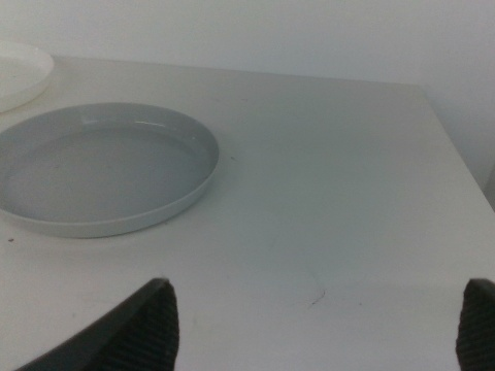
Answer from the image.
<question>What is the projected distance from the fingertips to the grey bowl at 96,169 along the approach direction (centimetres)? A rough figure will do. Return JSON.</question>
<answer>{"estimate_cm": 28}</answer>
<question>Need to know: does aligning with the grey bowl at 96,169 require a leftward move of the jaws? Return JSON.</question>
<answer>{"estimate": true}</answer>
